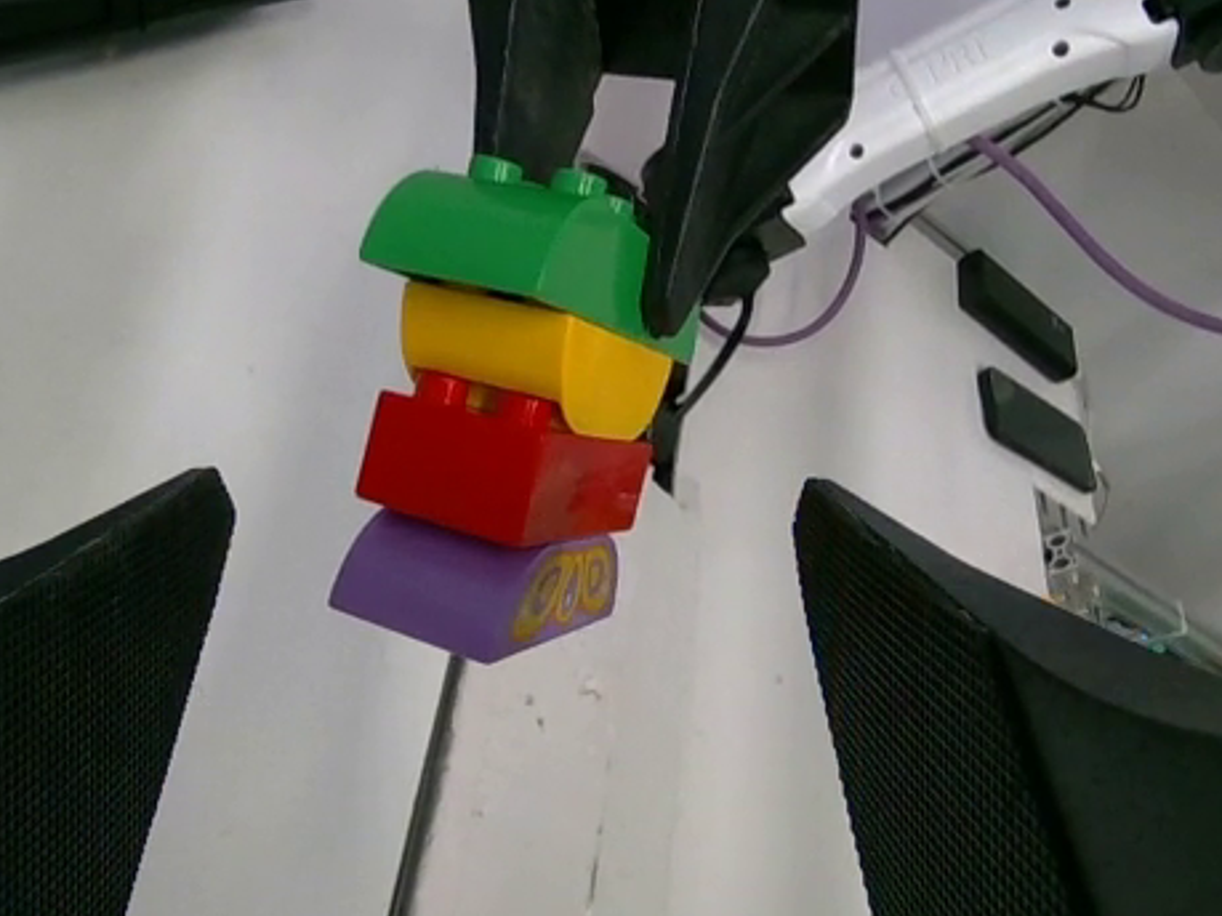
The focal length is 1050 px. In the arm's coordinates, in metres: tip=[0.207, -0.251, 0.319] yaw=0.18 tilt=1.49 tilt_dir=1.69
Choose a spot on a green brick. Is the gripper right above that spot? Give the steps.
Green brick: pixel (560, 246)
Going straight down, the gripper lands at: (413, 560)
Offset right in the image ~ 0.001 m
Offset up in the image ~ 0.038 m
Image right, in the arm's axes = (cos(yaw), sin(yaw)) = (cos(0.18), sin(0.18)) = (0.984, 0.179)
Image up, in the arm's axes = (-sin(yaw), cos(yaw)) = (-0.179, 0.984)
Move = offset right * image right + offset up * image up = 0.001 * (0.984, 0.179) + 0.038 * (-0.179, 0.984) = (-0.006, 0.038) m
Goal = tip + move = (0.207, -0.251) + (-0.006, 0.038) = (0.201, -0.213) m
Length of the move = sqrt((-0.006)**2 + 0.038**2) = 0.038 m
Lined up (within 0.02 m)? 0.038 >= 0.02, so no
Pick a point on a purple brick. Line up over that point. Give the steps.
Purple brick: pixel (483, 603)
Going straight down, the gripper lands at: (413, 560)
Offset right in the image ~ 0.010 m
Offset up in the image ~ -0.008 m
Image right, in the arm's axes = (cos(yaw), sin(yaw)) = (cos(0.18), sin(0.18)) = (0.984, 0.179)
Image up, in the arm's axes = (-sin(yaw), cos(yaw)) = (-0.179, 0.984)
Move = offset right * image right + offset up * image up = 0.010 * (0.984, 0.179) + (-0.008) * (-0.179, 0.984) = (0.011, -0.006) m
Goal = tip + move = (0.207, -0.251) + (0.011, -0.006) = (0.218, -0.257) m
Length of the move = sqrt(0.011**2 + (-0.006)**2) = 0.013 m
Lined up already (within 0.02 m)? 0.013 < 0.02, so yes
